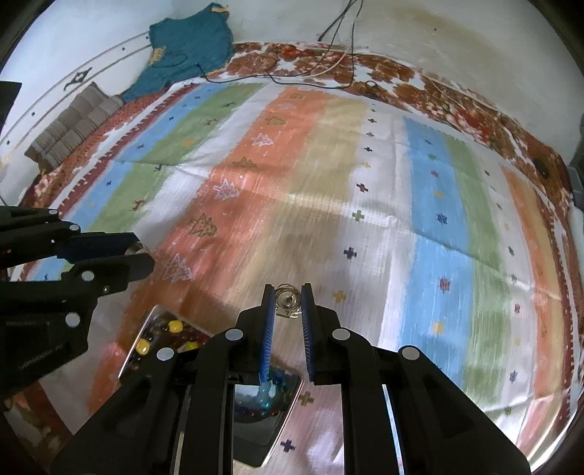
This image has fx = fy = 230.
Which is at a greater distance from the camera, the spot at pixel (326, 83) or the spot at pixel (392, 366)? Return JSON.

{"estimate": "spot at pixel (326, 83)"}

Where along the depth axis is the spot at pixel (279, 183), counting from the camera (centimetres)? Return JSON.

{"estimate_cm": 32.1}

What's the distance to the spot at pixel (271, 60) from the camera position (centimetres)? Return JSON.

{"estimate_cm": 61.0}

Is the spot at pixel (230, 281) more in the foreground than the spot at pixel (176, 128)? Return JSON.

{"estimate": true}

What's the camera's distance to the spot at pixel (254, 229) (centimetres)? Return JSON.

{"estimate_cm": 28.3}

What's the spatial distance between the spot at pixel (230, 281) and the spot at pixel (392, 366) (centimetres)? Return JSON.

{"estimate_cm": 21.0}

